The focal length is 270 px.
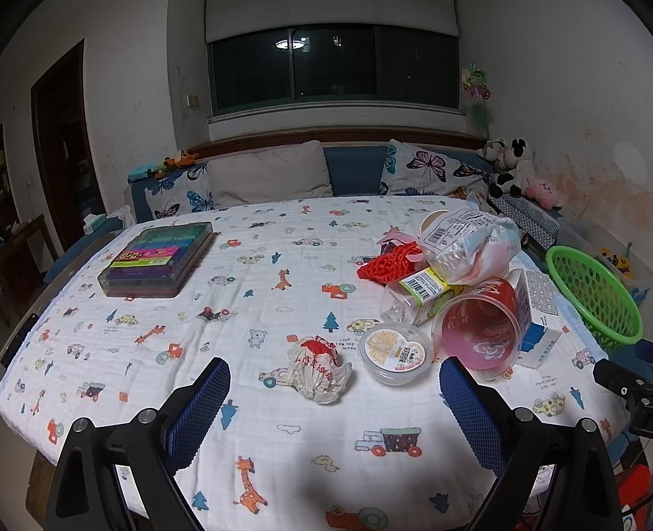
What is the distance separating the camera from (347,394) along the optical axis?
22.8cm

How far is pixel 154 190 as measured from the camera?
1260 mm

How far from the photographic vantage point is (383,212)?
23.45 inches

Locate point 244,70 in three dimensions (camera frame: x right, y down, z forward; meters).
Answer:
(-0.668, -1.593, 1.698)

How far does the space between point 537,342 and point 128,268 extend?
590mm

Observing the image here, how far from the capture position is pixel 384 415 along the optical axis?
206 millimetres

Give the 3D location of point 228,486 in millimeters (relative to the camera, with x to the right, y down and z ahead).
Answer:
(-81, 174, 150)

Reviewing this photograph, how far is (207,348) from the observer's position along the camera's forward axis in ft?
0.923

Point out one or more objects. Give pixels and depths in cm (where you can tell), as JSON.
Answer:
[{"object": "crumpled wrapper", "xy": [318, 375], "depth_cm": 20.8}, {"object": "small lidded tub", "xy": [395, 354], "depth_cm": 22.8}, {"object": "clear plastic bottle", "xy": [417, 296]}]

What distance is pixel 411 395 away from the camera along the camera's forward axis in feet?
0.723

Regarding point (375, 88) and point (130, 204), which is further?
point (375, 88)

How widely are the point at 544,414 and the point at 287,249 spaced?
448mm

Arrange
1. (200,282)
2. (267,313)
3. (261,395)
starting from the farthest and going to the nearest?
(200,282) > (267,313) > (261,395)

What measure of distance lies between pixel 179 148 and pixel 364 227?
1477 mm

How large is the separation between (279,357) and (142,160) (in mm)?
1764

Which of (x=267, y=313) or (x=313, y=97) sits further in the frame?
(x=313, y=97)

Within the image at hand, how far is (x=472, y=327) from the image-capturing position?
28.1 cm

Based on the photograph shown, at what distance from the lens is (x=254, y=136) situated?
1.526m
